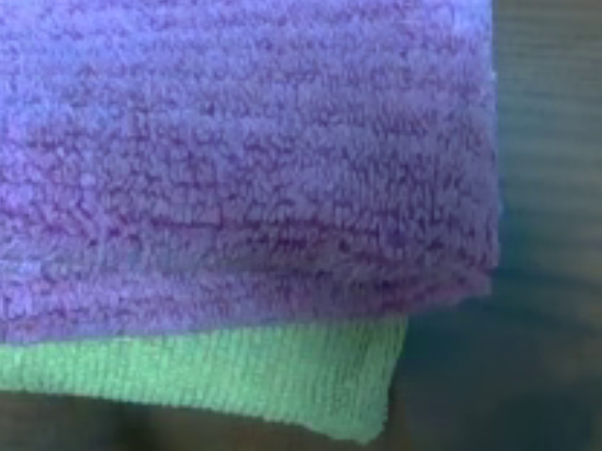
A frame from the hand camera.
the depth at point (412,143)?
147mm
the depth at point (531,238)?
216mm
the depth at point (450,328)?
206mm
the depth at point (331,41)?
155mm
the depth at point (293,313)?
157mm
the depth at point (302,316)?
158mm
